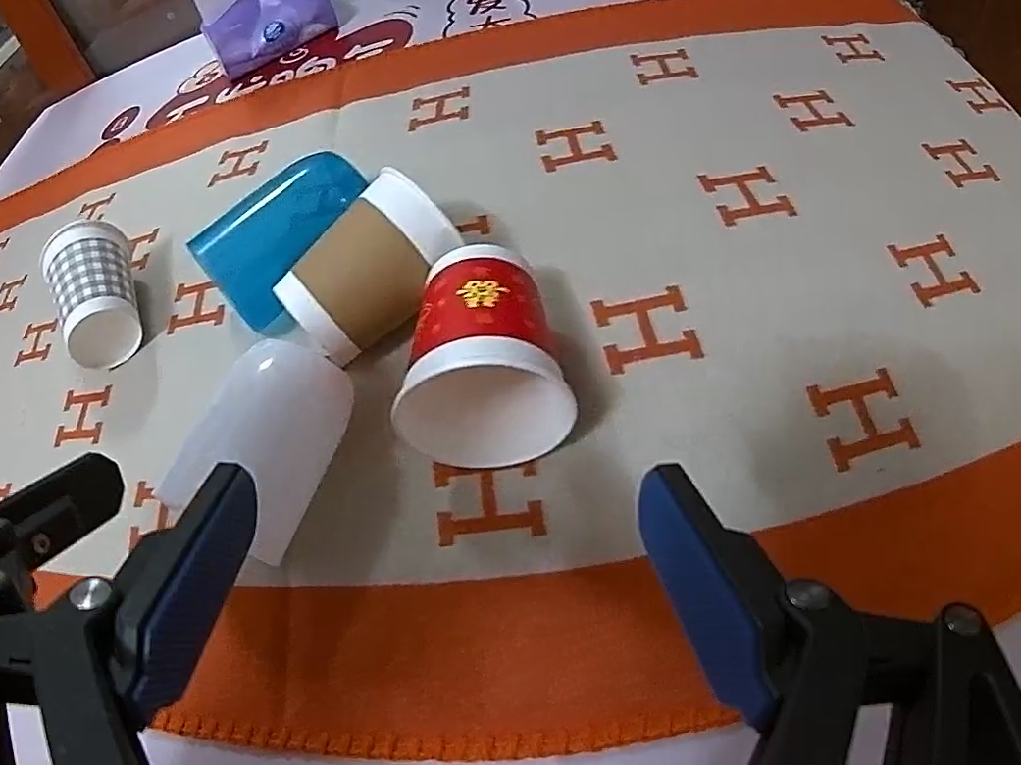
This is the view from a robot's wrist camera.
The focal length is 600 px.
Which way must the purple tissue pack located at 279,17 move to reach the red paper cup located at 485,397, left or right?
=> right
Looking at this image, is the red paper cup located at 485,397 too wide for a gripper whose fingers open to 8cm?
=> no
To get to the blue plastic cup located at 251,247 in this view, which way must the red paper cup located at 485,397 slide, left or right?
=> left
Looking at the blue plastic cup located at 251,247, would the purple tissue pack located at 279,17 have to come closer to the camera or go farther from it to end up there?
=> closer
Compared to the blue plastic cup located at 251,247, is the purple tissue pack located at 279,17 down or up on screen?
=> up
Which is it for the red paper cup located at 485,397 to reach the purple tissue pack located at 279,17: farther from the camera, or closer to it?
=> farther
